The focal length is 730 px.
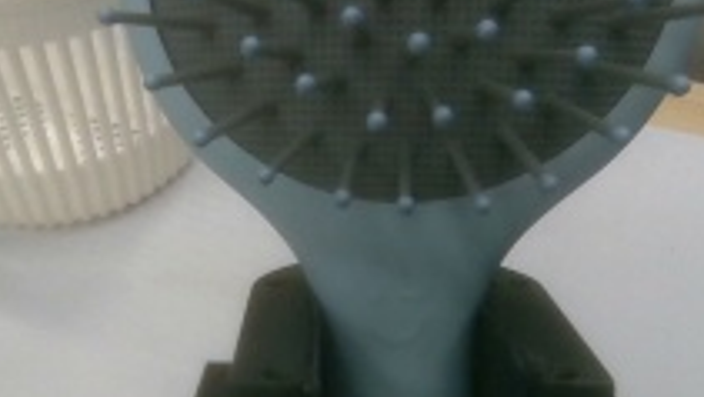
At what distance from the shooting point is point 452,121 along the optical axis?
0.270 ft

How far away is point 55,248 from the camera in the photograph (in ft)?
0.942

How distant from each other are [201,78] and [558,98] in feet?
0.129

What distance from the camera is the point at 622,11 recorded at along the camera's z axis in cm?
7.8

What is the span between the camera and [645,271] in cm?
28.7

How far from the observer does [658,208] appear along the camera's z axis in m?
0.320

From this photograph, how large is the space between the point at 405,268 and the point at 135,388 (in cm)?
17.7

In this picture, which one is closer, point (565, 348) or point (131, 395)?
point (565, 348)

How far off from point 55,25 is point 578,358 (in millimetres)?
218

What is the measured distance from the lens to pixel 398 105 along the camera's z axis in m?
0.082

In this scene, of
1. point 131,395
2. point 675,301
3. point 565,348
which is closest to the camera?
point 565,348

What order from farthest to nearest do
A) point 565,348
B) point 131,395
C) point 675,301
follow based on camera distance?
point 675,301
point 131,395
point 565,348

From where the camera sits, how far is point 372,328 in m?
0.087

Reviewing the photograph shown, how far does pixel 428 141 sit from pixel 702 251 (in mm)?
254

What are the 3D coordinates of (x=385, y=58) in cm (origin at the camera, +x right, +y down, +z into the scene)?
(0.4, -1.5, 8.1)

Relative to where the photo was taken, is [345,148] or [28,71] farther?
[28,71]

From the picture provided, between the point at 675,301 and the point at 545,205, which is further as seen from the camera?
the point at 675,301

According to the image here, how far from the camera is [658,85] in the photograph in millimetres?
77

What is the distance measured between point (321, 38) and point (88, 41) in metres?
0.196

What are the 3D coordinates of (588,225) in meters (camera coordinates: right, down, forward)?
(0.099, 0.012, 0.309)

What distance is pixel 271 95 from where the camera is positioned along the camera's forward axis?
0.083 metres

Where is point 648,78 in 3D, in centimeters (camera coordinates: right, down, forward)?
(3.0, -1.2, 7.7)

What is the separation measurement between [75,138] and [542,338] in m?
0.232
